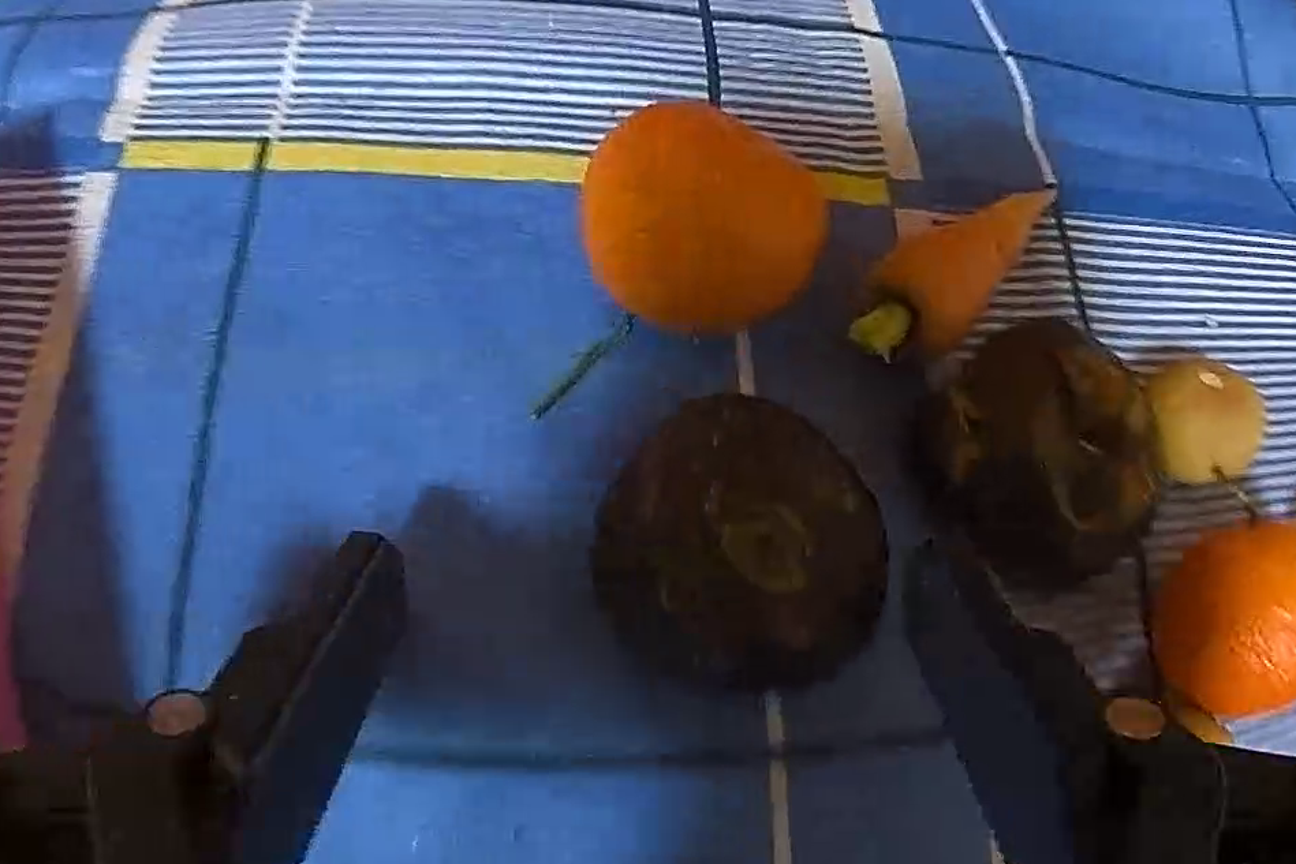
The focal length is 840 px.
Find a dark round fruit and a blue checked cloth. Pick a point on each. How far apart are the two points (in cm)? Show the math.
Dark round fruit: at (738, 558), depth ~ 11.1 cm
Blue checked cloth: at (290, 287), depth ~ 14.5 cm
Gap across the image ~ 8.8 cm
Depth gap = 14.5 - 11.1 = 3.4 cm
Total distance = sqrt(gap across the image**2 + depth gap**2) = sqrt(8.8**2 + 3.4**2) = 9.4 cm
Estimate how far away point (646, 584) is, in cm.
11.2
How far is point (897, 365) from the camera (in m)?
0.153
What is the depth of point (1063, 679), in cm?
7.1
